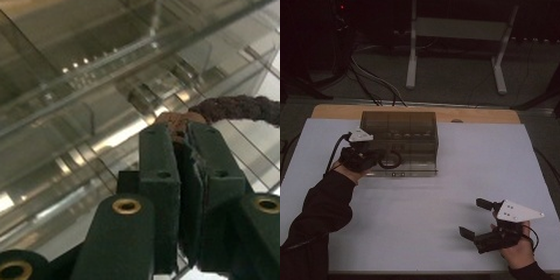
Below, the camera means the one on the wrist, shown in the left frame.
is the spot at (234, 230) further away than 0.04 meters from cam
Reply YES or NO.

YES

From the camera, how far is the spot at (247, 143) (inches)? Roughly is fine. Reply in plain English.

The spot at (247, 143) appears at a camera distance of 10 inches.

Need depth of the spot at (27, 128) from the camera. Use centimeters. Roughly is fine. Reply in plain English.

Looking through the camera, the spot at (27, 128) is about 12 centimeters away.

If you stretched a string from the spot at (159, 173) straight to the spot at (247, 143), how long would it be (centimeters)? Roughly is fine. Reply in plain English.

Taking depth into account, the spot at (159, 173) and the spot at (247, 143) are 18 centimeters apart.

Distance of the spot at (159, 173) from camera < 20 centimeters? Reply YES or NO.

YES

